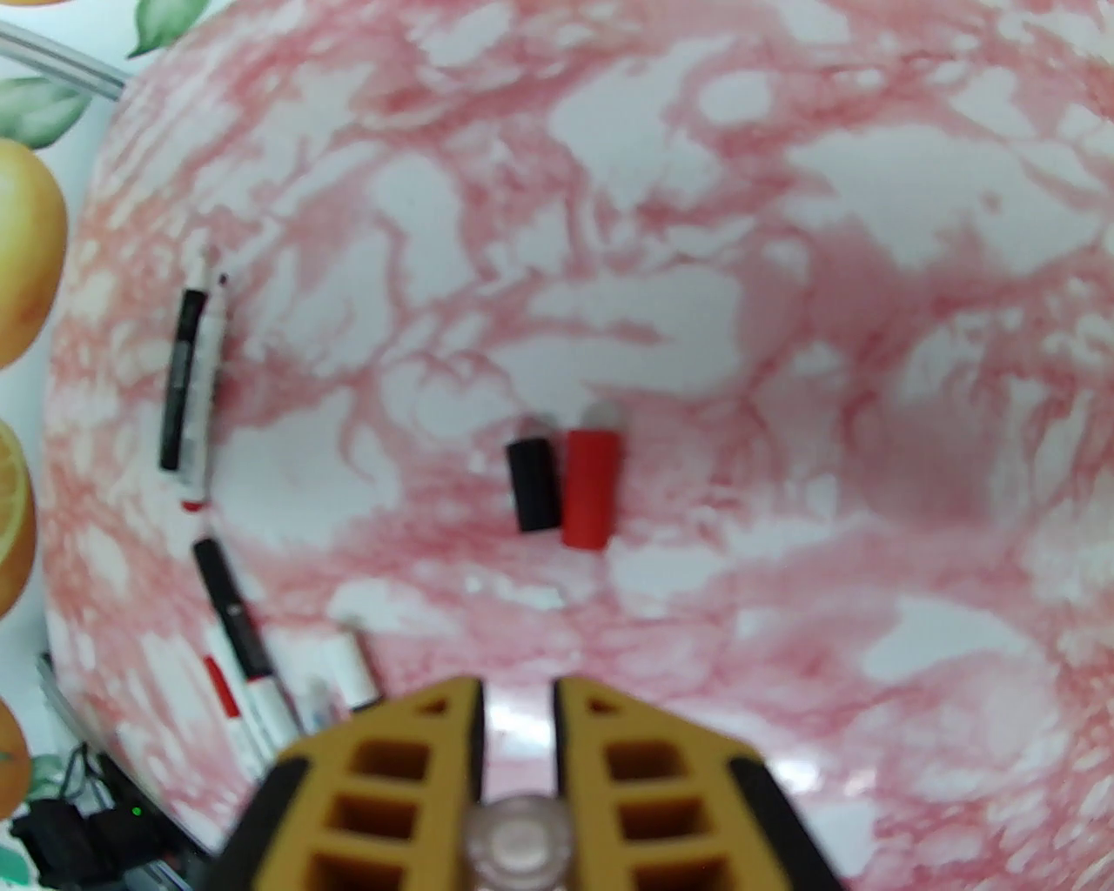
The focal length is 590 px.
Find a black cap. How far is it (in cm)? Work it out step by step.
Pixel: (533, 483)
Endpoints: (528, 438), (543, 530)
Size in the image = √((543 − 528)² + (530 − 438)²) = 93 px
Real size ≈ 3.1 cm
Depth = focal length × real size / size in the image = 590 × 3.1 / 93 = 19.7 cm
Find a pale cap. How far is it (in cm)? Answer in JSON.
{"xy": [513, 840], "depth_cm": 5.1}
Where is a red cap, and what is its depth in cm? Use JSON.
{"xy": [594, 488], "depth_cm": 18.0}
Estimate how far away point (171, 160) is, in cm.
34.7
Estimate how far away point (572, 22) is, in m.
0.210
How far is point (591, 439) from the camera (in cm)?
18.0
